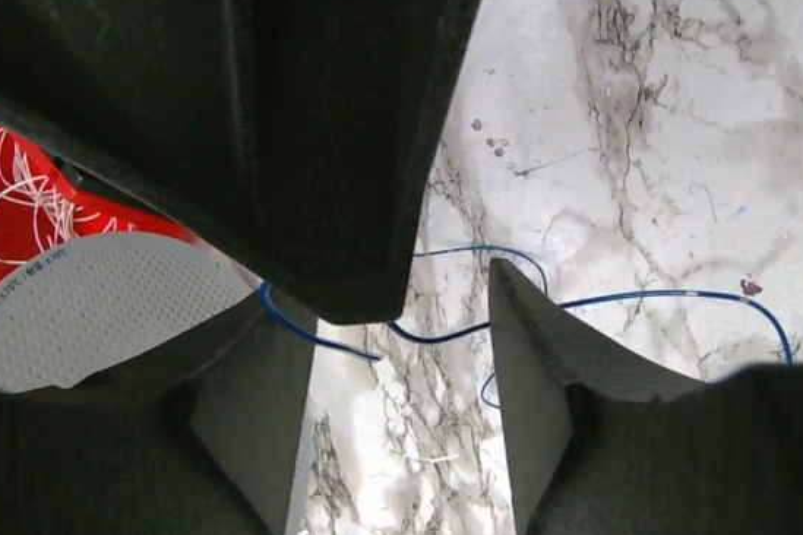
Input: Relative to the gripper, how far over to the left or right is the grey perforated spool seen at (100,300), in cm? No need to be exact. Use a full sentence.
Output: The off-center distance of the grey perforated spool seen at (100,300) from the gripper centerline is 15 cm left.
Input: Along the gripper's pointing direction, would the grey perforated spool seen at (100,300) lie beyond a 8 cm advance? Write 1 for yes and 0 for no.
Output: 0
